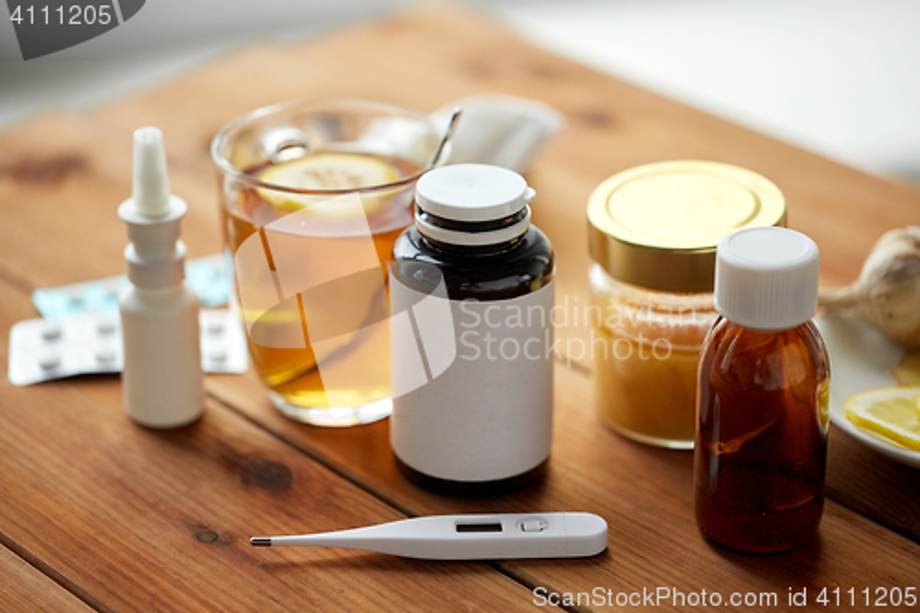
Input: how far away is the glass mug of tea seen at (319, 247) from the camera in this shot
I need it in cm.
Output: The glass mug of tea seen at (319, 247) sits about 63.2 cm away.
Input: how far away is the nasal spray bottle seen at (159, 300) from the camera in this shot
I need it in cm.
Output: The nasal spray bottle seen at (159, 300) sits about 64.6 cm away.
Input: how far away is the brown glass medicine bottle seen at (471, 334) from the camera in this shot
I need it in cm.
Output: The brown glass medicine bottle seen at (471, 334) sits about 59.0 cm away.
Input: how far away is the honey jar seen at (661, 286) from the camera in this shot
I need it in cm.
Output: The honey jar seen at (661, 286) sits about 62.0 cm away.
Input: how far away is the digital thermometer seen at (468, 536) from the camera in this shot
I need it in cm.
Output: The digital thermometer seen at (468, 536) sits about 59.2 cm away.
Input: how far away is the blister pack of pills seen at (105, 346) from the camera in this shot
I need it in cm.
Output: The blister pack of pills seen at (105, 346) sits about 71.2 cm away.
